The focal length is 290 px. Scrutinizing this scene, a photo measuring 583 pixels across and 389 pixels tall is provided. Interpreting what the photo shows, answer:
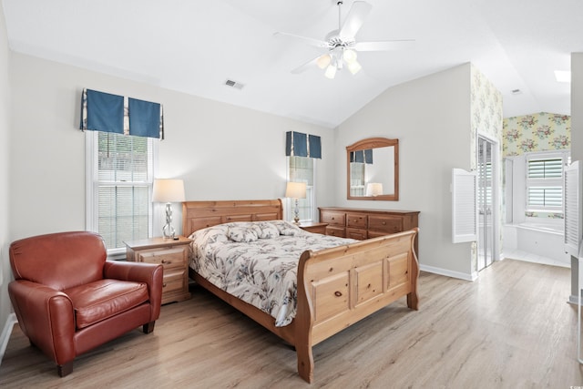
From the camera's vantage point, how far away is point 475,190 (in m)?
4.29

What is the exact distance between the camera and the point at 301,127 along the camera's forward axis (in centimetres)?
554

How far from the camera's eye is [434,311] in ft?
10.5

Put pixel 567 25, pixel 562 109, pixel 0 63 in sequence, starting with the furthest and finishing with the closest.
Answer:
pixel 562 109 → pixel 567 25 → pixel 0 63

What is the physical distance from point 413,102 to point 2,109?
5.22 m

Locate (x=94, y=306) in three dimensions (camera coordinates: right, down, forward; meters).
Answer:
(-1.52, 0.86, 2.21)

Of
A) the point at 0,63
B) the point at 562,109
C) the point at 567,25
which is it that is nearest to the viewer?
the point at 0,63

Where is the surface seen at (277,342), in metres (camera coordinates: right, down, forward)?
(-0.13, 1.33, 2.59)

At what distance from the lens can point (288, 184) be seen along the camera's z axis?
16.3 feet

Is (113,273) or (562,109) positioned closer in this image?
(113,273)

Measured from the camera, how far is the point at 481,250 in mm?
4887

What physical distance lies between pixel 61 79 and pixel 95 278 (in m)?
2.17

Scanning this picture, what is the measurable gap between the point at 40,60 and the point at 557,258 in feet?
27.3

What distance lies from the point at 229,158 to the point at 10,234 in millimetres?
2619

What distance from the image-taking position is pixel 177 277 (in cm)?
344

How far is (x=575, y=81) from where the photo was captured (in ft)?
11.1

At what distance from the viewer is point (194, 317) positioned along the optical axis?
3.07 meters

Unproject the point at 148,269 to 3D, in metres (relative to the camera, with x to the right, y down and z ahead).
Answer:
(-1.32, 0.69, 2.67)

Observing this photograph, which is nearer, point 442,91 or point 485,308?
point 485,308

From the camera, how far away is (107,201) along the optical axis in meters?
3.44

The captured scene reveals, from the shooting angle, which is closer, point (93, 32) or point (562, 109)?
point (93, 32)

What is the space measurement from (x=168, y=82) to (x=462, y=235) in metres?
4.62

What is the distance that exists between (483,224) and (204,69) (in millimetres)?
5048
